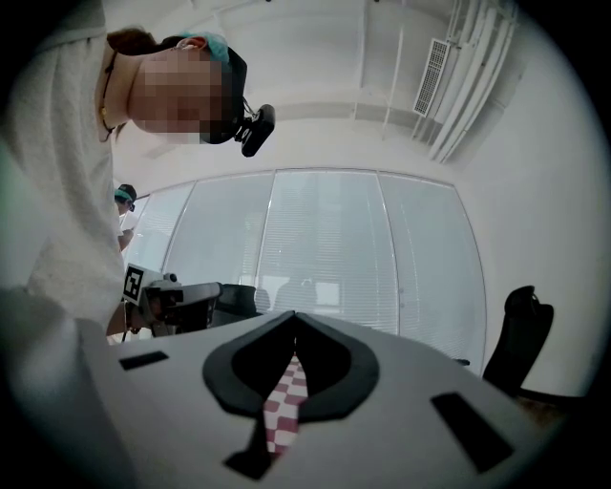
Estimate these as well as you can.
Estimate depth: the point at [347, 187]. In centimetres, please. 129.4 centimetres
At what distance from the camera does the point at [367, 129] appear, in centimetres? 159.7 centimetres
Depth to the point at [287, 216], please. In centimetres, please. 124.5 centimetres
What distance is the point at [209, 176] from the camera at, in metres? 1.578 metres
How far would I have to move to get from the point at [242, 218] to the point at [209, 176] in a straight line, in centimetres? 92.2 centimetres
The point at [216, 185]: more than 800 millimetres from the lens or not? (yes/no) Yes
